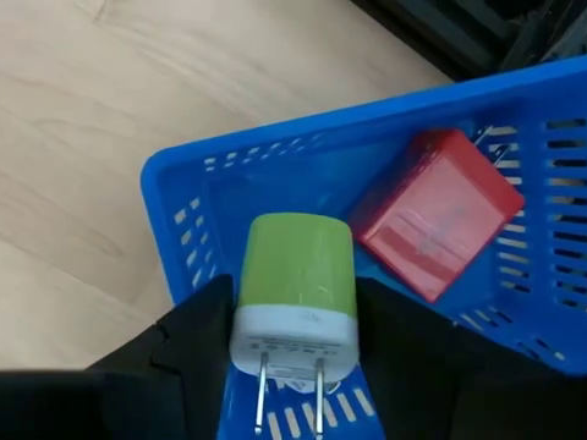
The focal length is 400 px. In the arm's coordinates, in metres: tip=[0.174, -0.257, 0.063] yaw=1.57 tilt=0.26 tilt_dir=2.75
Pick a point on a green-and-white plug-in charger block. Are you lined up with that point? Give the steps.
Green-and-white plug-in charger block: pixel (295, 292)
Where the gripper would land: (289, 289)
Offset right in the picture ≈ -0.004 m
Offset up in the picture ≈ 0.006 m
Picture right, in the arm's axes = (cos(yaw), sin(yaw)) = (cos(1.57), sin(1.57)) = (0.001, 1.000)
Picture up, in the arm's axes = (-sin(yaw), cos(yaw)) = (-1.000, 0.001)
Move = offset right · picture right + offset up · picture up = -0.004 · (0.001, 1.000) + 0.006 · (-1.000, 0.001) = (-0.006, -0.004) m
Target = tip + move = (0.174, -0.257) + (-0.006, -0.004) = (0.168, -0.261) m
Length of the move = √((-0.006)² + (-0.004)²) = 0.007 m
Lined up (within 0.02 m)? 0.007 < 0.02, so yes
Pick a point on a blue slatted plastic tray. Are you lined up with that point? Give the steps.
Blue slatted plastic tray: pixel (544, 232)
Where the gripper would land: (289, 289)
Offset right in the picture ≈ 0.110 m
Offset up in the picture ≈ 0.009 m
Picture right, in the arm's axes = (cos(yaw), sin(yaw)) = (cos(1.57), sin(1.57)) = (0.001, 1.000)
Picture up, in the arm's axes = (-sin(yaw), cos(yaw)) = (-1.000, 0.001)
Move = offset right · picture right + offset up · picture up = 0.110 · (0.001, 1.000) + 0.009 · (-1.000, 0.001) = (-0.009, 0.110) m
Target = tip + move = (0.174, -0.257) + (-0.009, 0.110) = (0.165, -0.147) m
Length of the move = √((-0.009)² + 0.110²) = 0.110 m
Lined up (within 0.02 m)? 0.110 ≥ 0.02, so no
